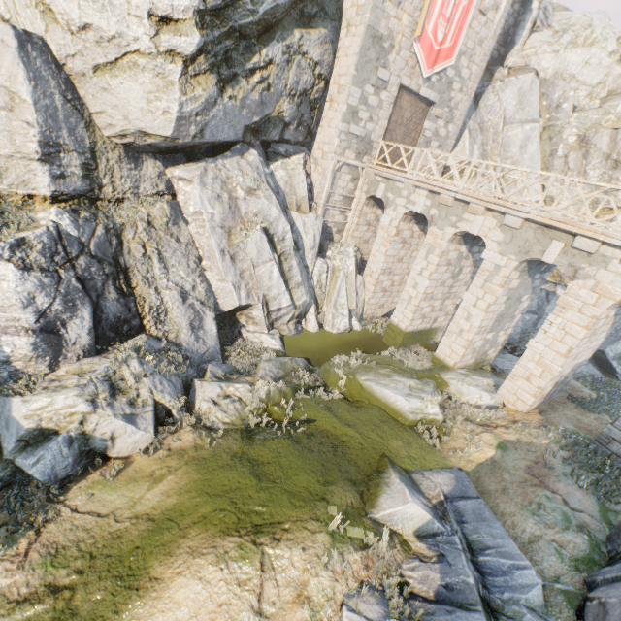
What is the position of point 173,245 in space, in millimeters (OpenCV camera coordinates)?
(-5451, -2600, 12328)

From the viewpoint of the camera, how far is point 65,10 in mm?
9664

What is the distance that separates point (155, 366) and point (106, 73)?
10.1 meters

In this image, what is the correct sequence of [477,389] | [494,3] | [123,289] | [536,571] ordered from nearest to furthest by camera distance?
[536,571]
[123,289]
[477,389]
[494,3]

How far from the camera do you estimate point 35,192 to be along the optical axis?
9164 millimetres

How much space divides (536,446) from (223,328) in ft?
40.1

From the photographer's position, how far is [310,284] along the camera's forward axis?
1672 cm

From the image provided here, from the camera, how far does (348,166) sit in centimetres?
1688

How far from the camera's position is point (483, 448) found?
9.70 metres

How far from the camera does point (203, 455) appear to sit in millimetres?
8500

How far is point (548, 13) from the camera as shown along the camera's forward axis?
2306 cm

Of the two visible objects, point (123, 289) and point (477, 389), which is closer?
point (123, 289)

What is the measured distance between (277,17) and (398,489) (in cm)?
1736

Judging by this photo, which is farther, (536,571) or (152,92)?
(152,92)

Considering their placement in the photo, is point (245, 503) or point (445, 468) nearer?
point (245, 503)

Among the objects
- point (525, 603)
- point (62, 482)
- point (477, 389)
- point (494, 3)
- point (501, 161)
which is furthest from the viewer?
point (501, 161)

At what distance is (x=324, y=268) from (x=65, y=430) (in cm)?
1279

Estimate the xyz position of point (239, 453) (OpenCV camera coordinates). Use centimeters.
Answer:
(-195, 392, 851)

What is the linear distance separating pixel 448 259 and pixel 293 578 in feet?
44.0

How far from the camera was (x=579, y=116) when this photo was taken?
22.5m

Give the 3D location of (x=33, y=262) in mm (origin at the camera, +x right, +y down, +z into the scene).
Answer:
(-7779, -1349, 8719)

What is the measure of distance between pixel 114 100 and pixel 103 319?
767 centimetres

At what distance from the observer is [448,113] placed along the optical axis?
1855 centimetres
